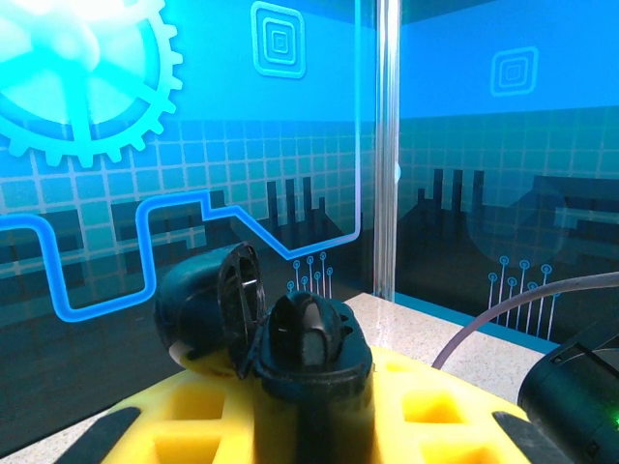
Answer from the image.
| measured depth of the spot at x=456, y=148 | 75.8 cm. |
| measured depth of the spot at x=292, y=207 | 72.9 cm. |
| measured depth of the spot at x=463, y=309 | 81.2 cm. |
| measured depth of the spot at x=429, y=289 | 86.6 cm. |
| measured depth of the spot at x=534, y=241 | 68.1 cm. |
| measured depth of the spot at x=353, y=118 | 80.4 cm. |
